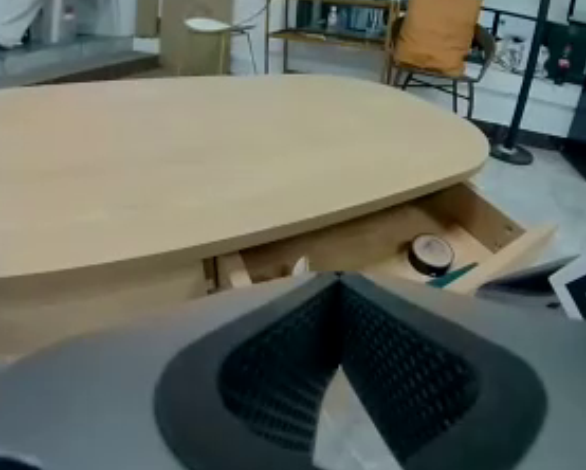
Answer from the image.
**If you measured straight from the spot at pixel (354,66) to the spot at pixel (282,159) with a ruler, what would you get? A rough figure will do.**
It comes to 1.70 metres.

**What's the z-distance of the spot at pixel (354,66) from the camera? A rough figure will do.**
Roughly 1.73 metres from the viewpoint.

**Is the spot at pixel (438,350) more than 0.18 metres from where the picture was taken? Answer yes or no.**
no

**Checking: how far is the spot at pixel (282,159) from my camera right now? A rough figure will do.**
Estimated at 0.36 metres.

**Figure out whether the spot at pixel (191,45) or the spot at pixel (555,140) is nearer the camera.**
The spot at pixel (555,140) is closest.

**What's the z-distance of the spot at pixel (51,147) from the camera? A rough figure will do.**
Estimated at 0.35 metres.

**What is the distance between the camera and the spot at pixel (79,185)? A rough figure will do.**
Roughly 0.30 metres from the viewpoint.

